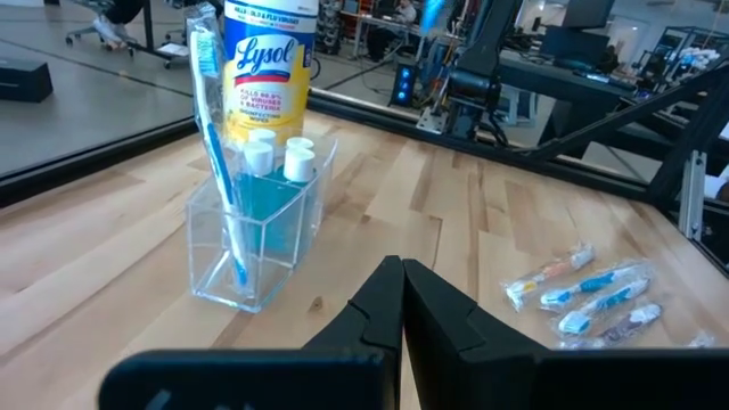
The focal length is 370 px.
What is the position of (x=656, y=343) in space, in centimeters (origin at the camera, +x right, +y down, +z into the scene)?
(25.7, 12.0, 32.4)

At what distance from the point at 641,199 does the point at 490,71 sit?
14.17 inches

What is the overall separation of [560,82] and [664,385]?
3.322 feet

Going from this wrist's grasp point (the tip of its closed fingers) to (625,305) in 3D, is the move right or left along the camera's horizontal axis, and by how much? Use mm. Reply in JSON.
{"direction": "right", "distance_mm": 243}

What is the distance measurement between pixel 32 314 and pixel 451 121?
0.619 meters

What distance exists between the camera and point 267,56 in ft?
1.389

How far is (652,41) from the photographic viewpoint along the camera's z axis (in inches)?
114.01

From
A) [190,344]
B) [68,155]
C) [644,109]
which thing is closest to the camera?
[190,344]

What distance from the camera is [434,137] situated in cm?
68.9

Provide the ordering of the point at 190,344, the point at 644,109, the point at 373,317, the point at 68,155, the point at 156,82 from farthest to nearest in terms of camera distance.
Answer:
the point at 156,82 → the point at 644,109 → the point at 68,155 → the point at 190,344 → the point at 373,317

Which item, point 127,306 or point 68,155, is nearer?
point 127,306

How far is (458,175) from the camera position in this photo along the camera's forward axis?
1.902 feet

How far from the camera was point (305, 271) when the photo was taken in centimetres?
31.5

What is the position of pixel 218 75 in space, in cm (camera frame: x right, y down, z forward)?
(-10.8, -9.6, 26.6)

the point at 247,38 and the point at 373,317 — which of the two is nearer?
the point at 373,317

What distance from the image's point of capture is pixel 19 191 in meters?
0.318

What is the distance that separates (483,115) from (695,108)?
0.324m

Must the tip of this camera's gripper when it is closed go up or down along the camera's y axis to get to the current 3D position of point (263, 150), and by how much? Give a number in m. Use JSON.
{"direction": "up", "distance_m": 0.063}

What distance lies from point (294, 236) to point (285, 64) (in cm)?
23.7

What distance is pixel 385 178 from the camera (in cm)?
51.5

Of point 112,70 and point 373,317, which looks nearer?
point 373,317

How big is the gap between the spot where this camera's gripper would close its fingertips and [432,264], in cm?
25.8

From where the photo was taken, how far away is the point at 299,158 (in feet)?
0.928

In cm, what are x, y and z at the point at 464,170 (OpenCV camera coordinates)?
(16.0, -6.4, 61.2)

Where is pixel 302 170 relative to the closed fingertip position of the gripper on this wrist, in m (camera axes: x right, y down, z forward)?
(-0.061, -0.049, 0.177)

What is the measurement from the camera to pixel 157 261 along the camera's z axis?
28.9cm

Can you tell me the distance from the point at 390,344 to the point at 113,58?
484.7 cm
